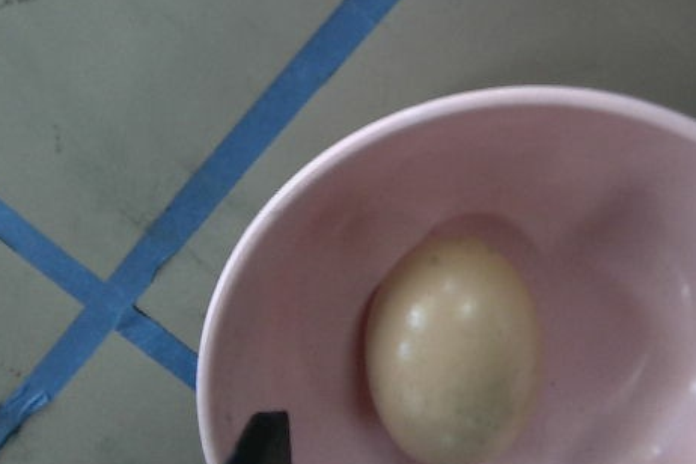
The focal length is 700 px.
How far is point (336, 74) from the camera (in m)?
0.18
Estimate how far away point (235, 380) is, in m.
0.15
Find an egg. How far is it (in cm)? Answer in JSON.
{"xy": [451, 324], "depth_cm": 16.2}
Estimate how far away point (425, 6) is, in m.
0.17
